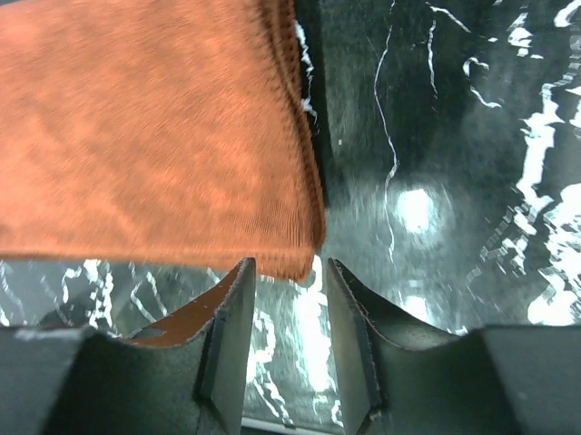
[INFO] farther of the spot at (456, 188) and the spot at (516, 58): the spot at (456, 188)
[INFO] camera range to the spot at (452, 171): 164mm
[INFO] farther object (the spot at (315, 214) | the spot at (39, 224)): the spot at (39, 224)
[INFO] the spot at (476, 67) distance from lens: 142mm
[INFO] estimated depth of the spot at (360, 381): 78mm
